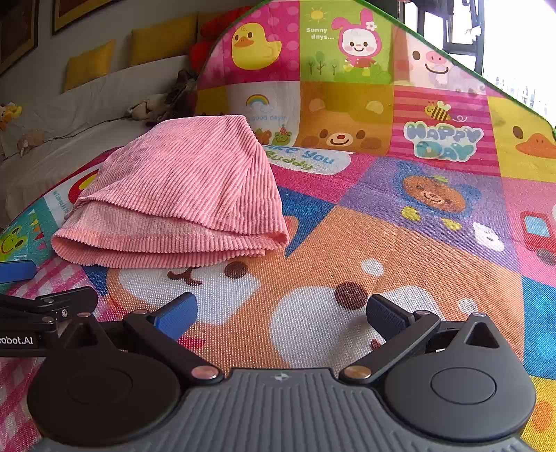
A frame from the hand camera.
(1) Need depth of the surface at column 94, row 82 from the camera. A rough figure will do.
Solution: The camera is 97 centimeters from the surface at column 94, row 82.
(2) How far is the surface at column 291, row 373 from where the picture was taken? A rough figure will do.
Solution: The camera is 5 centimeters from the surface at column 291, row 373.
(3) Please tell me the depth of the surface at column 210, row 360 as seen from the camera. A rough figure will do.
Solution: 12 centimeters.
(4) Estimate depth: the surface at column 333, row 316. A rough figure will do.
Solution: Estimated at 15 centimeters.
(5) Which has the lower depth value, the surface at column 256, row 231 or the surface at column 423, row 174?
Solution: The surface at column 256, row 231 is the nearer one.
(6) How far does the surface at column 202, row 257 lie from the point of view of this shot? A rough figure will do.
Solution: It's about 18 centimeters away.
